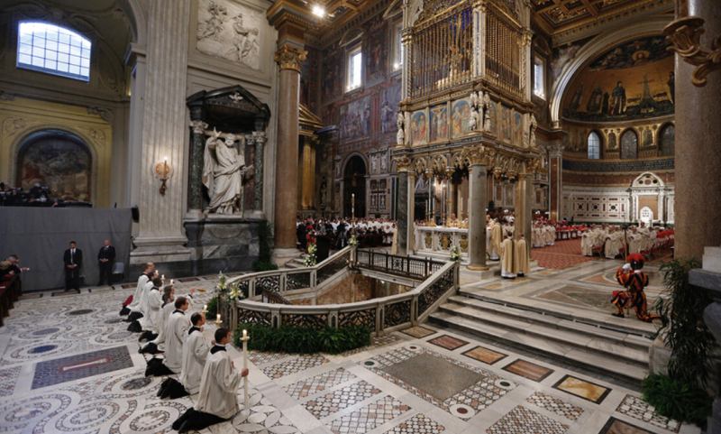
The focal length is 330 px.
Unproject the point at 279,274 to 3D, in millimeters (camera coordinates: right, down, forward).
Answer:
(-2049, 1465, 8461)

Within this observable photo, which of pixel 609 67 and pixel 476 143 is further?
pixel 609 67

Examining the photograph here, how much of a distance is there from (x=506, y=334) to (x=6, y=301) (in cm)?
948

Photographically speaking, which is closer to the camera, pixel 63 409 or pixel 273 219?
pixel 63 409

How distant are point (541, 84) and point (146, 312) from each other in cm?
2816

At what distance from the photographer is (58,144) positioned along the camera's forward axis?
14.0 meters

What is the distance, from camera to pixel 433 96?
10508mm

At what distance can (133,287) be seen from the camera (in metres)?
9.15

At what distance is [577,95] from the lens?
26672mm

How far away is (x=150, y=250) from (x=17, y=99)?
952 cm

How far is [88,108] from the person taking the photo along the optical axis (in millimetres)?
14234

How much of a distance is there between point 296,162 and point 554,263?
32.7 ft

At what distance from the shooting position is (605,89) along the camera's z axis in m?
26.7

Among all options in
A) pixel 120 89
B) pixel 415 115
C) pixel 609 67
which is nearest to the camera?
pixel 415 115

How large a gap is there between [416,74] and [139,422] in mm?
11353

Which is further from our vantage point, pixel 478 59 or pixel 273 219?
pixel 273 219

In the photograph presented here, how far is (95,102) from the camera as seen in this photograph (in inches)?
563

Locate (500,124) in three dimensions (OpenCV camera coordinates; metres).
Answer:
(4.23, -2.77, 10.05)

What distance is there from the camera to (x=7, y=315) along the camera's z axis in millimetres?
6445

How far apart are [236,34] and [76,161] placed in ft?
30.3

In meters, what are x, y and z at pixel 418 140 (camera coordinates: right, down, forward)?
(1.92, -2.53, 10.99)

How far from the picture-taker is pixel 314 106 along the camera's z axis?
93.3 feet

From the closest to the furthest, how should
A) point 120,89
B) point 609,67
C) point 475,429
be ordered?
point 475,429
point 120,89
point 609,67
